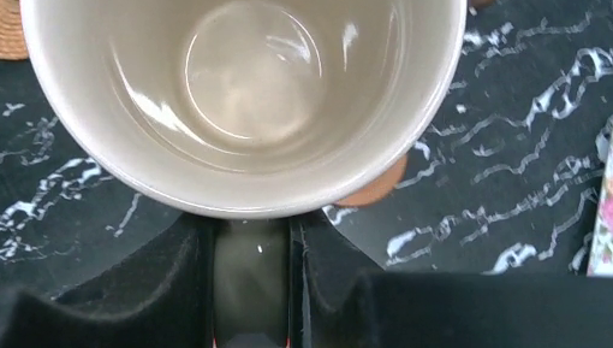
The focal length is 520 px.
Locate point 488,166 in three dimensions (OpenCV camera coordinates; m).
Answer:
(0.145, -0.006, 0.423)

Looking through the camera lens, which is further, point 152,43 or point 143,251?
point 152,43

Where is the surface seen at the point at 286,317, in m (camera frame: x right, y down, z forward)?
(-0.005, 0.032, 0.118)

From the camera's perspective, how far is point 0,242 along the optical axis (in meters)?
0.383

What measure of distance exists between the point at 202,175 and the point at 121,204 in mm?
303

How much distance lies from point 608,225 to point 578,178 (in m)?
0.041

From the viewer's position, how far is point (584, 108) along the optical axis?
43.9cm

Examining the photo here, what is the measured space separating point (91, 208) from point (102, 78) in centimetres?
30.6

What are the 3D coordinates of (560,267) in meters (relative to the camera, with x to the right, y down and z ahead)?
(0.194, 0.071, 0.413)

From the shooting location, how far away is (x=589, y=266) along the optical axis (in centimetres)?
40.9

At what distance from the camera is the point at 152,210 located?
1.302 ft

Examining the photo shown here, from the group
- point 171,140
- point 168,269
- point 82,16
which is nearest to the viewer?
point 168,269

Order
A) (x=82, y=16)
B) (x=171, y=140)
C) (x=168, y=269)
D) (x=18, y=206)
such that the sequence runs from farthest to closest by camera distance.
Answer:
(x=18, y=206), (x=171, y=140), (x=82, y=16), (x=168, y=269)

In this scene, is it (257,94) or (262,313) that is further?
(257,94)

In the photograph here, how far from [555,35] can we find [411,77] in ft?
1.302

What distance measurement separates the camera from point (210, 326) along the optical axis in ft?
0.398

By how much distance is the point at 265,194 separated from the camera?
10.9 centimetres

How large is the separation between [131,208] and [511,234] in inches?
11.56

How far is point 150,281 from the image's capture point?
81mm

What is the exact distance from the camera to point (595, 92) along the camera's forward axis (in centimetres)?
44.3

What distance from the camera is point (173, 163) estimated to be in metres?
0.118

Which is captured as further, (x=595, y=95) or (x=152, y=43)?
(x=595, y=95)

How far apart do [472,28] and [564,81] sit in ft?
0.288
